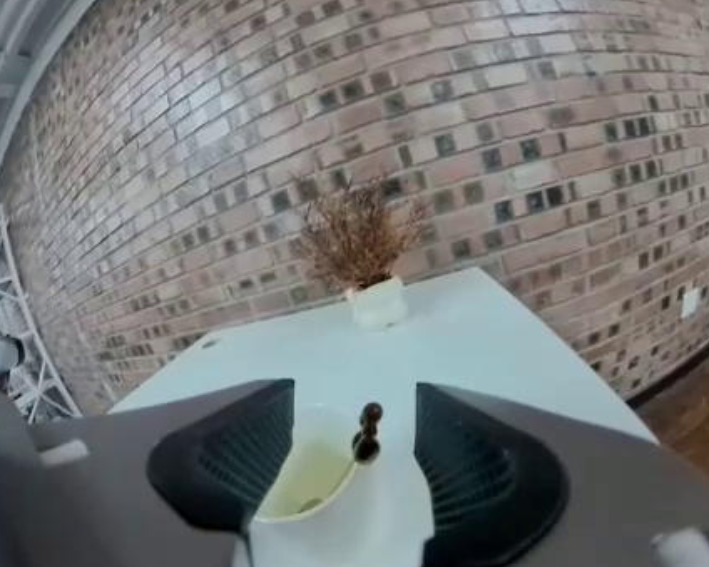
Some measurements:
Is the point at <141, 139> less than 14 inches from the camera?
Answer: No.
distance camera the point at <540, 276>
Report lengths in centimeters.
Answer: Around 53.0 centimeters.
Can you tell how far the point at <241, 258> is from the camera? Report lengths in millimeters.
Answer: Around 643 millimeters.
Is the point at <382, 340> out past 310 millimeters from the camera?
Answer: Yes.
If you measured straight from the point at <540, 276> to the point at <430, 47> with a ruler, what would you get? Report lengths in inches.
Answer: Around 23.3 inches.
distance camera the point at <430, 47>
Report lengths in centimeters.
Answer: Around 40.8 centimeters.
